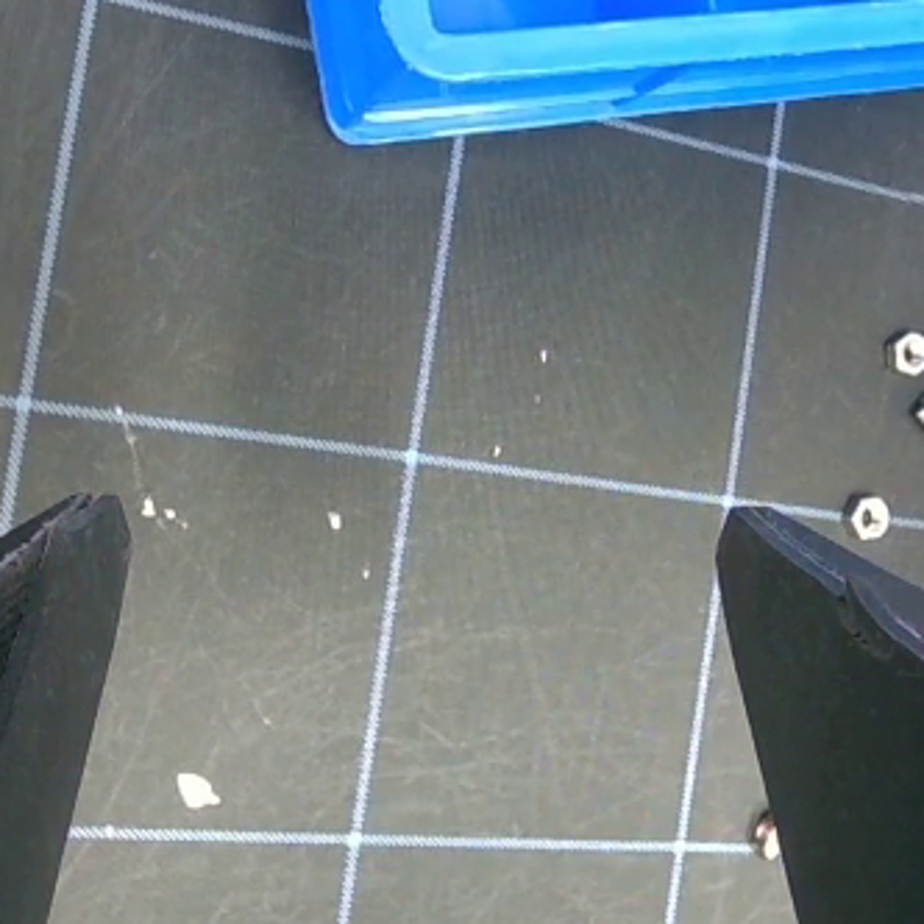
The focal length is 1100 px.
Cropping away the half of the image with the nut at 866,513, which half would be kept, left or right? left
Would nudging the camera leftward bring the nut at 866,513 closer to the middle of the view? no
